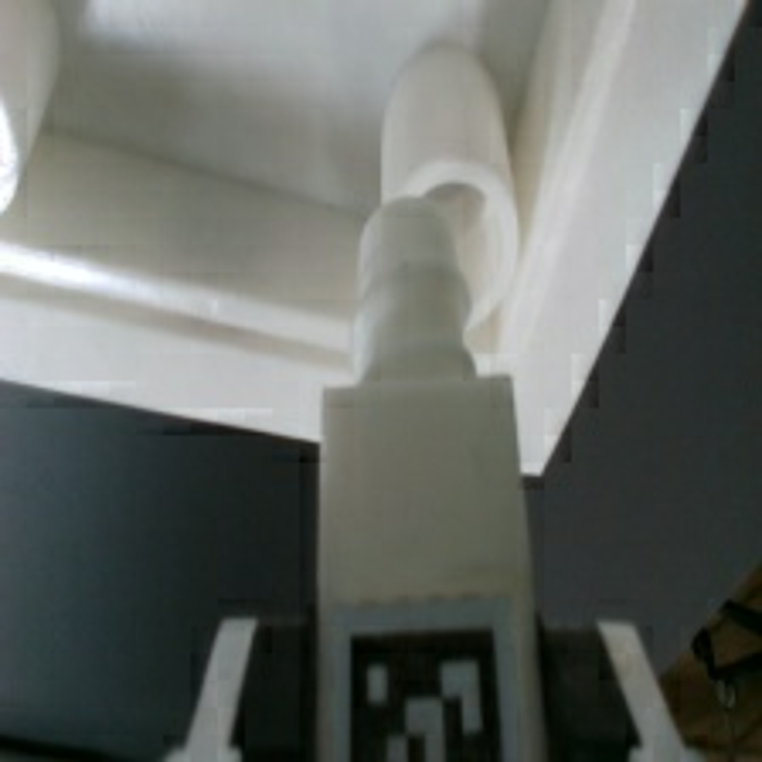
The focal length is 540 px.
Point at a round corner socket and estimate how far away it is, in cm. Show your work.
Position in the image: (447, 144)
Opposite edges: (386, 197), (511, 177)
Size in the image = sqrt((511 - 386)**2 + (197 - 177)**2) = 127 px
Real size ~ 2.9 cm
Depth = focal length * real size / size in the image = 540 * 2.9 / 127 = 12.3 cm
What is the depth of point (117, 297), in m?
0.138
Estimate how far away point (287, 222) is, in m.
0.152
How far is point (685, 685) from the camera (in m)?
2.004
